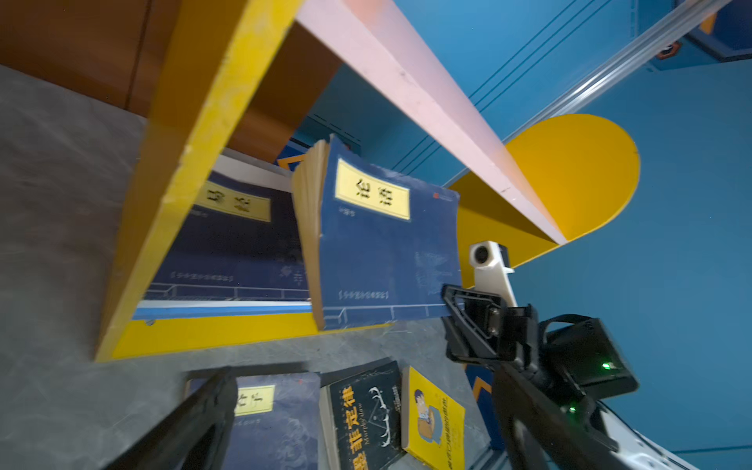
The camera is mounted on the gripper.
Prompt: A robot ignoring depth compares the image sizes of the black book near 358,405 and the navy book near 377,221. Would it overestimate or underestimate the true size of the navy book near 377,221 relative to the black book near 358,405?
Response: Overestimate.

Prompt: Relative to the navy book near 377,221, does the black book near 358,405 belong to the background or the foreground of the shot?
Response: The background.

